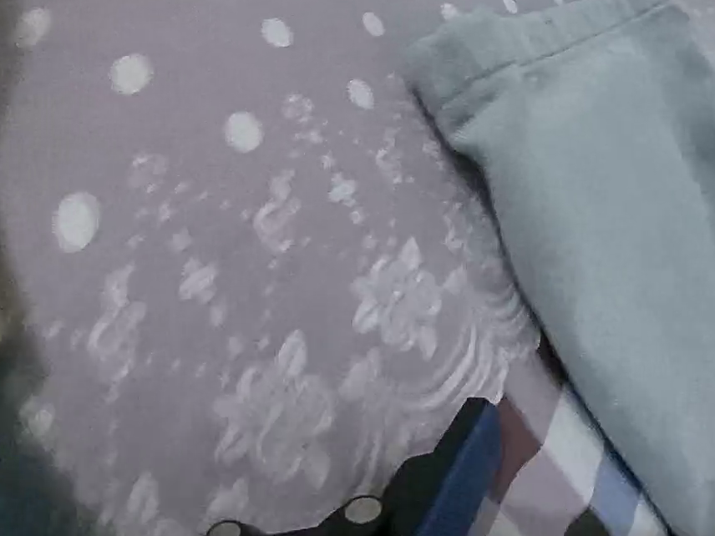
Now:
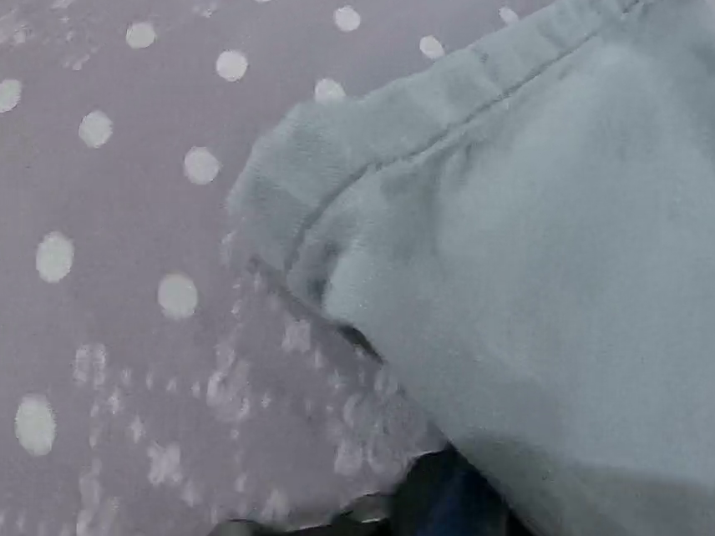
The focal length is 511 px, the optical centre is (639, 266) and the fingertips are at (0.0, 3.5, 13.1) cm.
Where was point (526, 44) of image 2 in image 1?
[573, 20]
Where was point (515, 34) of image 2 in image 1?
[566, 11]
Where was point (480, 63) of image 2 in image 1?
[545, 25]
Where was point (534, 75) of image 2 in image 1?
[577, 43]
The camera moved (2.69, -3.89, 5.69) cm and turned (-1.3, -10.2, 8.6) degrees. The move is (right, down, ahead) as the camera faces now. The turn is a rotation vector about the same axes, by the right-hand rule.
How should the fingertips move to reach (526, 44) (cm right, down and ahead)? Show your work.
In image 1: (573, 20)
Lens distortion: significant, but it mostly cancels in the depth
Corrected for the turn = (573, 20) rotated by (1.3, 10.2, -8.6) degrees = (627, 15)
Disparity in x = 627 - 526 = 101 px
Pixels from centre = 627 - 639 = -12 px
Depth = (focal length * move right - pixels from centre * move ahead) / disparity = (511 * 2.69 - (-12) * 5.69) / 101 = (1374.59 - (-68.28)) / 101 = 1442.87 / 101 = 14.3 cm
Right of the camera: about -3.4 cm
Down from the camera: about -6.8 cm
From the fingertips = (right, down, depth) - fingertips = (-3.4, -6.8, 14.3) - (0.0, 3.5, 13.1) = (-3.4, -10.3, 1.2) cm
Would the fingertips close on that exact spot? no
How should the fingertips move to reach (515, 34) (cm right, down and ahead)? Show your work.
In image 1: (566, 11)
Lens distortion: significant, but it mostly cancels in the depth
Corrected for the turn = (566, 11) rotated by (1.3, 10.2, -8.6) degrees = (619, 8)
Disparity in x = 619 - 515 = 104 px
Pixels from centre = 619 - 639 = -20 px
Depth = (focal length * move right - pixels from centre * move ahead) / disparity = (511 * 2.69 - (-20) * 5.69) / 104 = (1374.59 - (-113.8)) / 104 = 1488.39 / 104 = 14.3 cm
Right of the camera: about -3.8 cm
Down from the camera: about -7.2 cm
From the fingertips = (right, down, depth) - fingertips = (-3.8, -7.2, 14.3) - (0.0, 3.5, 13.1) = (-3.8, -10.7, 1.2) cm
Would the fingertips close on that exact spot? no
